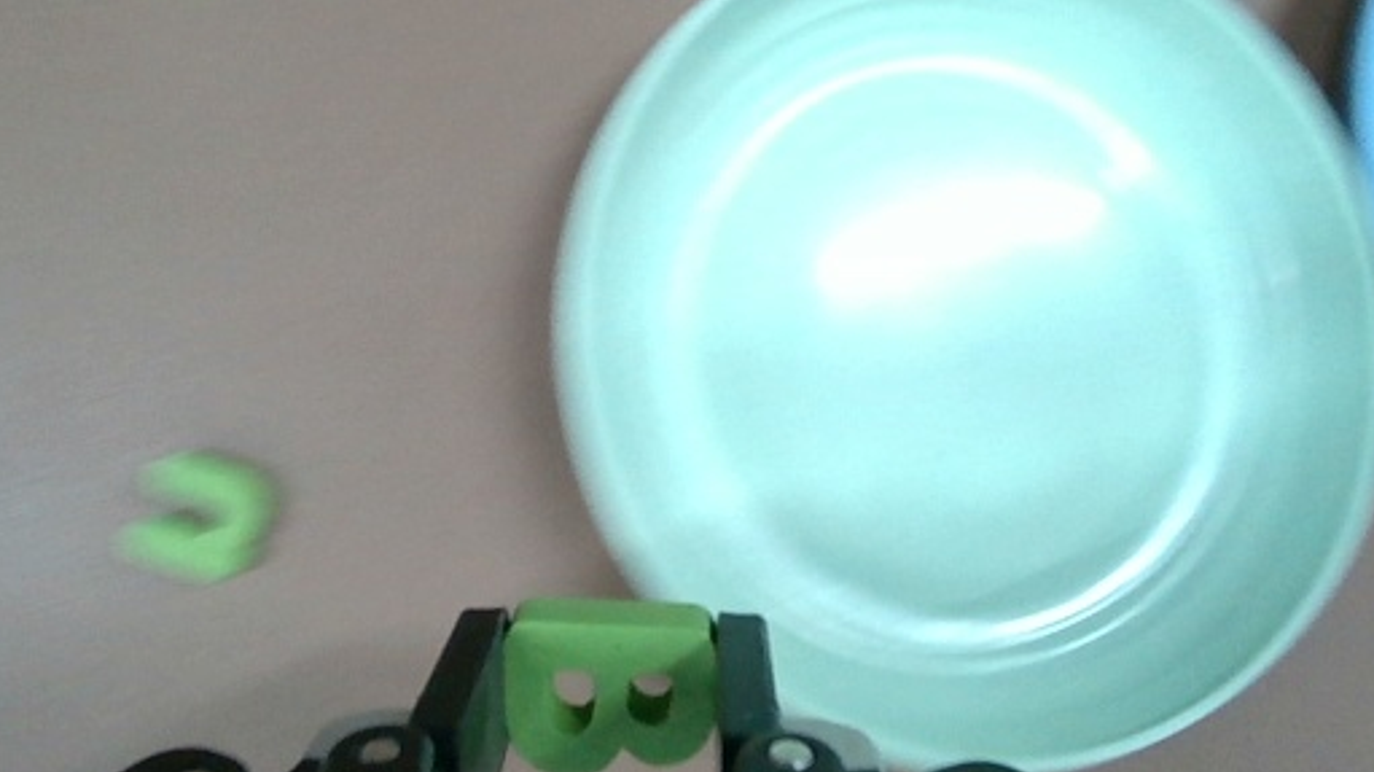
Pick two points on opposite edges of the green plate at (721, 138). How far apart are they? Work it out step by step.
Physical span: about 20.4 cm
Edges: (644, 65), (1324, 601)
Span in pixels = sqrt((1324 - 644)^2 + (601 - 65)^2) = 866 px
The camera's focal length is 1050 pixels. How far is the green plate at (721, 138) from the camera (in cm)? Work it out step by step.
Depth = focal length * physical span / span in pixels = 1050 * 20.4 / 866 = 24.7 cm
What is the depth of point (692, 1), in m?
0.264
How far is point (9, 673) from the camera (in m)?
0.227
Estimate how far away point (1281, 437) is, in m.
0.263
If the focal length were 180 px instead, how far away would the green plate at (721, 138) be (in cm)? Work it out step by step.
Depth = focal length * physical span / span in pixels = 180 * 20.4 / 866 = 4.2 cm
